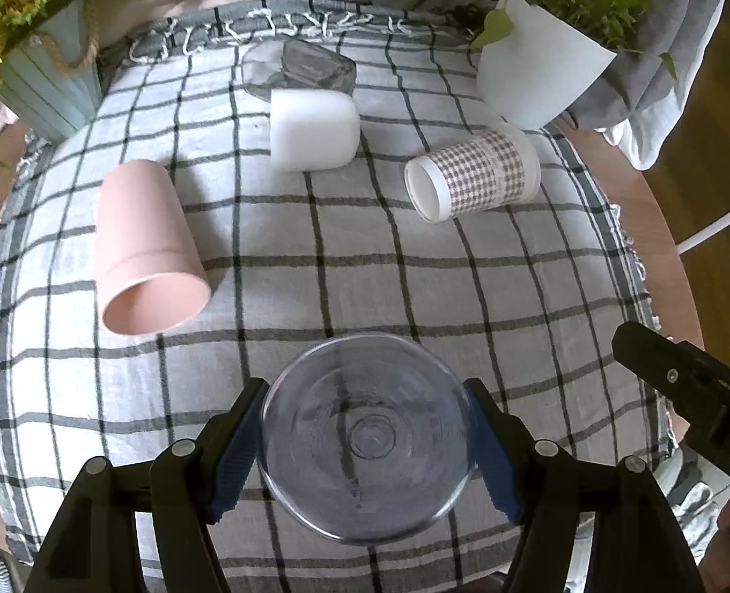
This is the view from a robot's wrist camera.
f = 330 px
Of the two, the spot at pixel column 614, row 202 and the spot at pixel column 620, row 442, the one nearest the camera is the spot at pixel column 620, row 442.
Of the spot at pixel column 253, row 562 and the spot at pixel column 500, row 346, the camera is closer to the spot at pixel column 253, row 562.
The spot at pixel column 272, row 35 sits 0.32 m from the camera.
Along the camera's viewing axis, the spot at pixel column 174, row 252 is 0.16 m out.
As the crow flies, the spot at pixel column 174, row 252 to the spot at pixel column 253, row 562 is 0.21 m.
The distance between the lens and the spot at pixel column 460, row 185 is 0.22 m.
